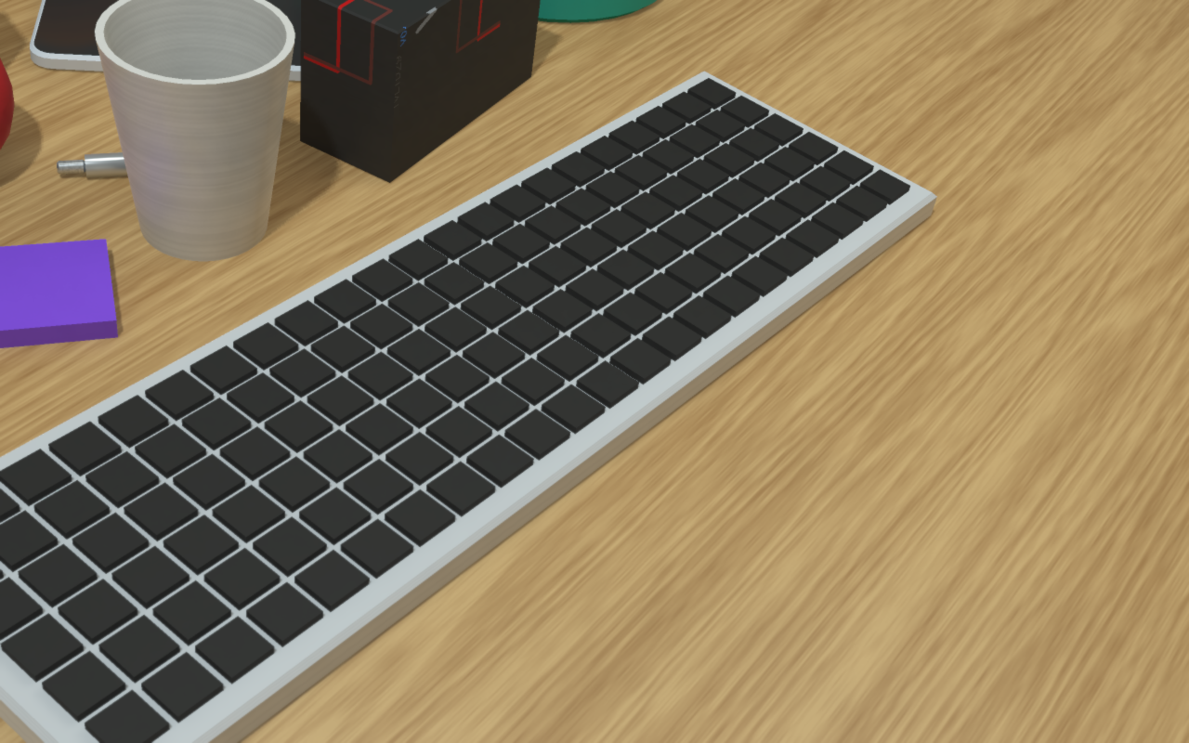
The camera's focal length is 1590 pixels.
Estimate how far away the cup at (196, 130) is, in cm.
56.6
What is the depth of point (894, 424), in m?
0.595
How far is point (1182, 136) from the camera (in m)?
0.784
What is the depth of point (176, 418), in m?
0.528
